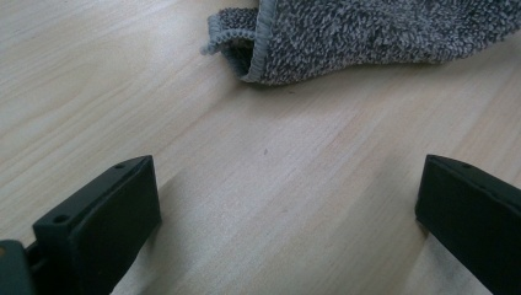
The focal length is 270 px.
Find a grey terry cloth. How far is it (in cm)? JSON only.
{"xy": [288, 41], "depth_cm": 9.7}
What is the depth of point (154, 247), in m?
0.091
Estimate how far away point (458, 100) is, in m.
0.120
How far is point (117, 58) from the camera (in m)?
0.130
